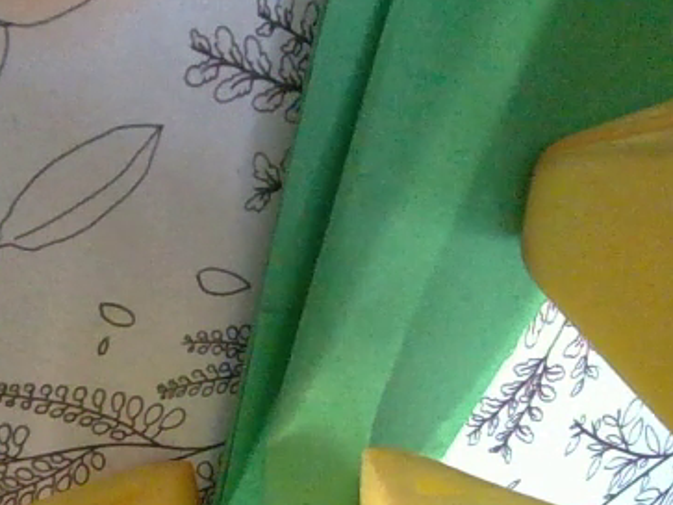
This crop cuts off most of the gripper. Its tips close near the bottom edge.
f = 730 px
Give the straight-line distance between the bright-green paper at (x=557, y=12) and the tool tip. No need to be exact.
approximately 3 inches
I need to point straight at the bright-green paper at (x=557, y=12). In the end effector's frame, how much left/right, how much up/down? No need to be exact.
1 inch right; 2 inches up
